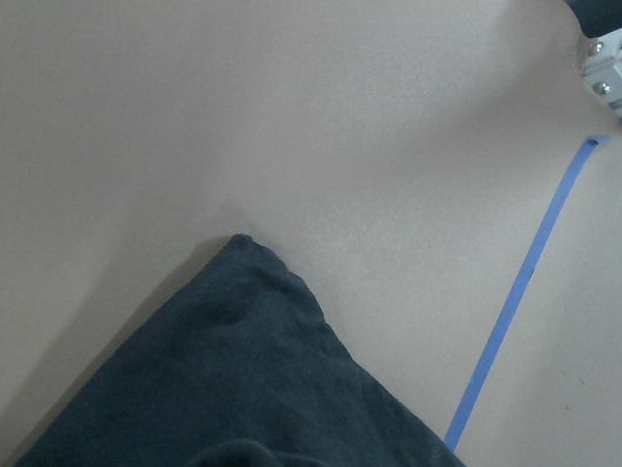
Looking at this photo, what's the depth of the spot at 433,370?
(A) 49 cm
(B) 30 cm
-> B
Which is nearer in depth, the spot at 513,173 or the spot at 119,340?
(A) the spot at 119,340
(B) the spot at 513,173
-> A
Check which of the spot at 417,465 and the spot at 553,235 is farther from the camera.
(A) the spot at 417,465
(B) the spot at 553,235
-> B
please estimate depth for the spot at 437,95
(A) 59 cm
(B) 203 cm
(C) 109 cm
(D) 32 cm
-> D
